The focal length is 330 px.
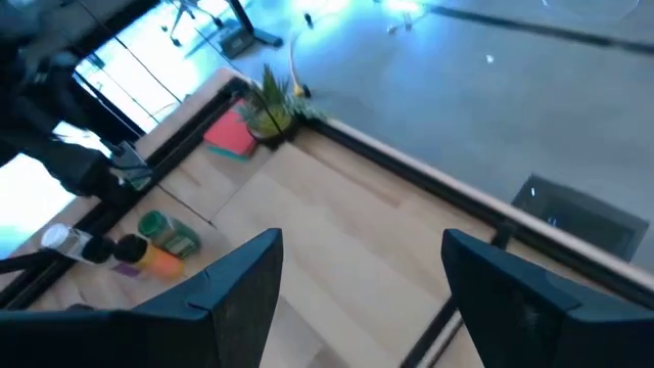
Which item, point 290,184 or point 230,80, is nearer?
point 290,184

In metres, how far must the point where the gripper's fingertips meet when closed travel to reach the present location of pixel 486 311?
0.04

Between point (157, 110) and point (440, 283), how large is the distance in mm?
2506

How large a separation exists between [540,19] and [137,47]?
3192 mm

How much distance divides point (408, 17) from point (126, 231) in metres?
2.02

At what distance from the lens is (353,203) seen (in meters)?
0.50

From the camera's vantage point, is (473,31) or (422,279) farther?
(473,31)

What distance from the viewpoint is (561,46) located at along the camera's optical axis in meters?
1.58

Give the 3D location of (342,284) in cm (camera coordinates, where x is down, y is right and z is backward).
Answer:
(13.2, 1.4, -44.4)

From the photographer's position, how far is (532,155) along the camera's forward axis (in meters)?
1.33

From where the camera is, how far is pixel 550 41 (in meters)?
1.62

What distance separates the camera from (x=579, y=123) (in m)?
1.34

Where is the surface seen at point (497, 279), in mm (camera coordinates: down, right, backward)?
(22, 38, -76)

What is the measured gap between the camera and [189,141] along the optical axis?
2.523 ft

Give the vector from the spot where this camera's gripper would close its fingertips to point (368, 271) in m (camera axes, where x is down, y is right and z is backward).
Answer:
(0.096, 0.037, -0.333)

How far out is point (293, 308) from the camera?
0.45 m

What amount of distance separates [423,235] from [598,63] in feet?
5.25

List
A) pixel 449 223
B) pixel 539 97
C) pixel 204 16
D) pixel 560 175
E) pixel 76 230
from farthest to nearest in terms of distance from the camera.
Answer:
pixel 204 16 → pixel 539 97 → pixel 560 175 → pixel 76 230 → pixel 449 223

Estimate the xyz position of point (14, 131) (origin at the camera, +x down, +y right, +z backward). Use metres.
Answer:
(-0.065, -0.377, -0.390)

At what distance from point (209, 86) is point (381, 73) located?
4.044 feet

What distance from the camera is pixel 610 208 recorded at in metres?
0.69

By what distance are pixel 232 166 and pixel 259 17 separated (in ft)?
8.03

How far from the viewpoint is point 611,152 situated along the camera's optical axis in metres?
1.24

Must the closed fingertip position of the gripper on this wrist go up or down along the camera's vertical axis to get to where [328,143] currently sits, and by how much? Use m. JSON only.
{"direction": "up", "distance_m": 0.100}

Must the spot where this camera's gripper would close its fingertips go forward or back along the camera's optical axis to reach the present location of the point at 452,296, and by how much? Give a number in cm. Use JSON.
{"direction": "forward", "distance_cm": 28.6}

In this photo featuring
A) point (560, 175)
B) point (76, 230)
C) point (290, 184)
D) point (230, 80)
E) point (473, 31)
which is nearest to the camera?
point (290, 184)

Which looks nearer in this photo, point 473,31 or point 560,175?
point 560,175
